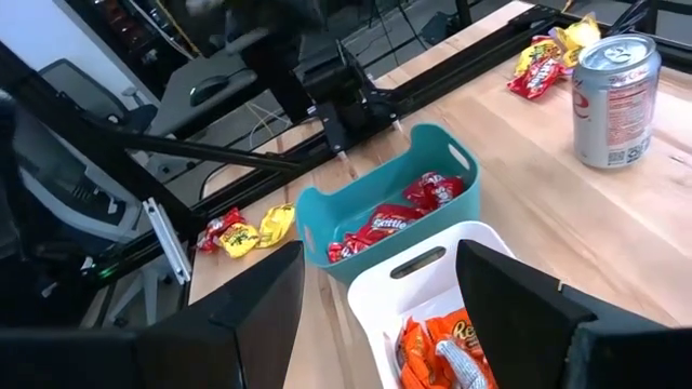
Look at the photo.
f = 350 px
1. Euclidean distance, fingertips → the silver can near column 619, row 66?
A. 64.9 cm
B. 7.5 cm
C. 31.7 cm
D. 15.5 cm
C
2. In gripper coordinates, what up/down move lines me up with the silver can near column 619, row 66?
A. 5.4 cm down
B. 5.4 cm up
B
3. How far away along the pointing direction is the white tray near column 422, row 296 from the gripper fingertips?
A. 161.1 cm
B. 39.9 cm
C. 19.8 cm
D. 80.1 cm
C
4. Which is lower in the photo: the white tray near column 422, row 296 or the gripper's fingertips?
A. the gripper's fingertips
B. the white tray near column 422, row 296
B
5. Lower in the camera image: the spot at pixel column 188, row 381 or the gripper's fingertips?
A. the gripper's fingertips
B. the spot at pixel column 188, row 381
B
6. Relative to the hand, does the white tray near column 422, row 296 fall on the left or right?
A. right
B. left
A
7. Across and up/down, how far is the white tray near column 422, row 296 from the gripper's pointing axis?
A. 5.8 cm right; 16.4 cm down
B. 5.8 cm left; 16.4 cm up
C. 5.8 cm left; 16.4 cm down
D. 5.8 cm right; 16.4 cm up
A
